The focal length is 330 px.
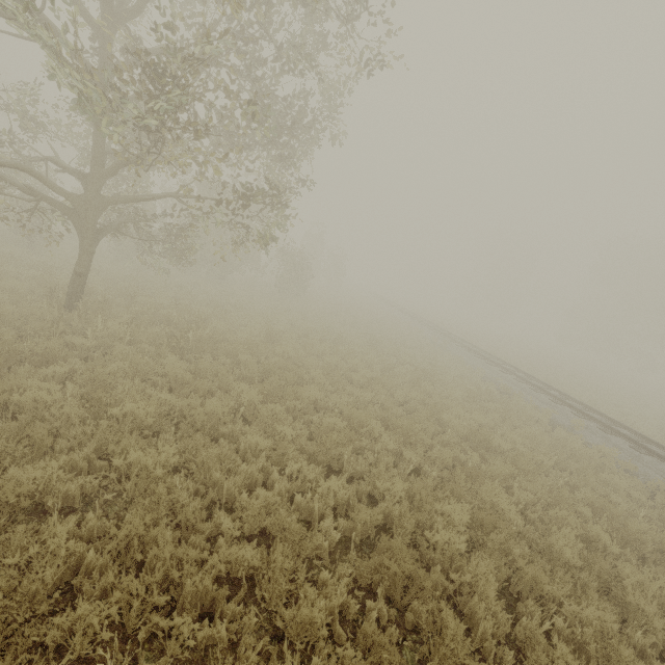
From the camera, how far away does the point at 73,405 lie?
5355 mm

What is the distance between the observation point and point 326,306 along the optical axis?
79.7 ft

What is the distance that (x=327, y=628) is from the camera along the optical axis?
361 cm

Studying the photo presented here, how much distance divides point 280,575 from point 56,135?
562 inches

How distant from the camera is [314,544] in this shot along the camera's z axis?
4301mm

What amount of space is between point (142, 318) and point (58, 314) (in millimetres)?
1939

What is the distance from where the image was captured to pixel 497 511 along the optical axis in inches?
261

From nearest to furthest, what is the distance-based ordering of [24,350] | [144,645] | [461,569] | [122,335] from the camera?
[144,645] → [461,569] → [24,350] → [122,335]

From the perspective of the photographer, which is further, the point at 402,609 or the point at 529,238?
the point at 529,238

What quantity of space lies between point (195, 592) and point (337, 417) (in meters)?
4.85

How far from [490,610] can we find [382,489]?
2.08m

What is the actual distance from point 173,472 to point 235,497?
115 centimetres

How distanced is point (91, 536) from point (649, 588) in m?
7.88

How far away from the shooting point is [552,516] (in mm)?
6492

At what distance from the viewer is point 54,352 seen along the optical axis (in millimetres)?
6965

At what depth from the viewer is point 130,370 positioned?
6980 mm

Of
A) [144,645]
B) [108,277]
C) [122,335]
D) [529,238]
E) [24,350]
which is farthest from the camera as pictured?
[529,238]

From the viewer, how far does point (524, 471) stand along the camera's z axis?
809 cm

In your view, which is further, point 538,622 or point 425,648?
point 538,622

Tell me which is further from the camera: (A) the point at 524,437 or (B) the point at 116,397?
(A) the point at 524,437

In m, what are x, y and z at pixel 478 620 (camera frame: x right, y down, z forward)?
(1.83, 3.61, 4.16)
